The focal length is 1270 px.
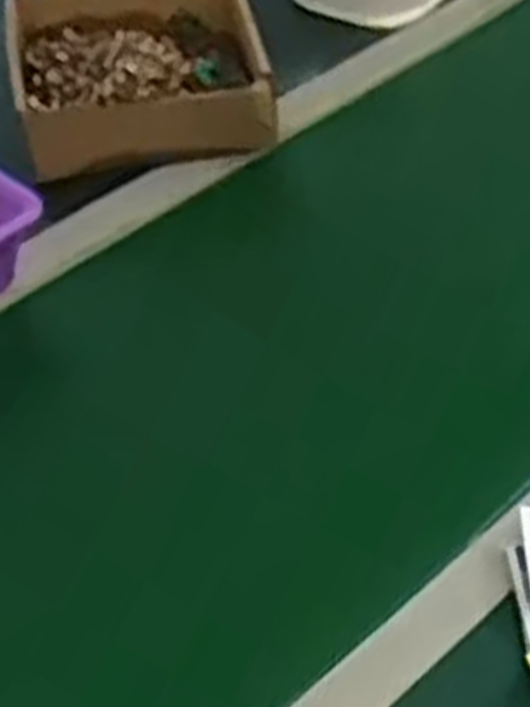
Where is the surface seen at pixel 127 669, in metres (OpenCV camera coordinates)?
(-0.136, 0.312, 1.240)

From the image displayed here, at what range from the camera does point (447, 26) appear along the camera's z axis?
4.256 ft

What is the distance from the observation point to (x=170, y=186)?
41.84 inches

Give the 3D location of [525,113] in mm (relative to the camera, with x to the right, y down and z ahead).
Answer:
(277, -252, 1371)

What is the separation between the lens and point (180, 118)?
41.54 inches

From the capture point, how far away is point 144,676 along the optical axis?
124.4 cm

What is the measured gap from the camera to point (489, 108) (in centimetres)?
135.4

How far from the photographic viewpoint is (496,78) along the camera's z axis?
1.341 metres

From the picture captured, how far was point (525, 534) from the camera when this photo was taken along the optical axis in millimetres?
754

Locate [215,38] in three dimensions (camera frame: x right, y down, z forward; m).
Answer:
(-0.044, -0.285, 1.202)

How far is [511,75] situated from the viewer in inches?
53.07

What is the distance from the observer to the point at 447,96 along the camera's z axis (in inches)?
52.73
